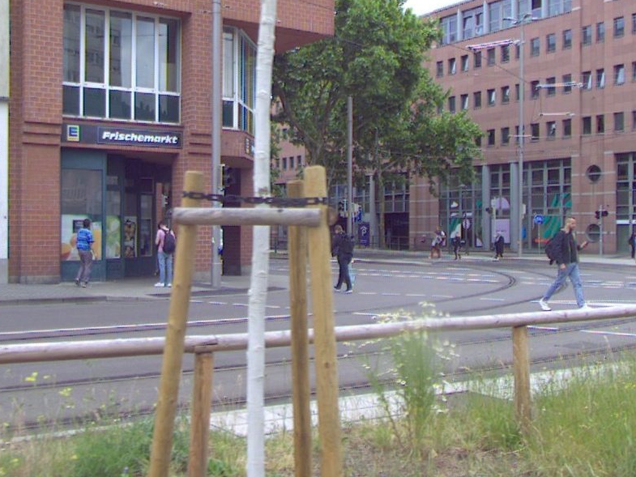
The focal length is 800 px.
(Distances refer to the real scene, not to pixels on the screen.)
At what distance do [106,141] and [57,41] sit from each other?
112 inches

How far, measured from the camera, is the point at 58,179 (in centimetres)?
2398

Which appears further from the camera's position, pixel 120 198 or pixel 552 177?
pixel 552 177

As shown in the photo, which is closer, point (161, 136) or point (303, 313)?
point (303, 313)

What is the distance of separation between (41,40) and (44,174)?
10.7 feet

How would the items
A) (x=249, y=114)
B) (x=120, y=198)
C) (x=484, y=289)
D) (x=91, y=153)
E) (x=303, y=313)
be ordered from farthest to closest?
(x=120, y=198)
(x=91, y=153)
(x=484, y=289)
(x=249, y=114)
(x=303, y=313)

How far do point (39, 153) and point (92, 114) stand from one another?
192 cm

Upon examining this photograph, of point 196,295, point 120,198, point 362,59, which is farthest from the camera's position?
point 362,59

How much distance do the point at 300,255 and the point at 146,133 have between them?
19.7m

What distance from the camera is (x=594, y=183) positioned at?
196ft

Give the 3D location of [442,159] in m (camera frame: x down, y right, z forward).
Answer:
(-5.45, 8.75, 58.98)

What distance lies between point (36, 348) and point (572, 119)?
2230 inches

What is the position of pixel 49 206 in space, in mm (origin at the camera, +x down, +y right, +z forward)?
(-804, -6962, 19863)

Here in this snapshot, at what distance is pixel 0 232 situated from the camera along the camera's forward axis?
18921 mm

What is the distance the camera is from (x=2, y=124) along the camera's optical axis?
62.5 ft

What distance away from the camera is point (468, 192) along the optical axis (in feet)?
226

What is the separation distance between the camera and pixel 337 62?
1985 inches

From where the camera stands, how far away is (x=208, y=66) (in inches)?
847

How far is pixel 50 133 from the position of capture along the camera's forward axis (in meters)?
19.8

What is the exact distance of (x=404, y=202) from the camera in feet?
243

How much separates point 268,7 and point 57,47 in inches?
728

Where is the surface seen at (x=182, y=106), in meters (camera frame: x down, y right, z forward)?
(-3.58, -3.86, 22.18)

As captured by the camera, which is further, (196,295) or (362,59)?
(362,59)
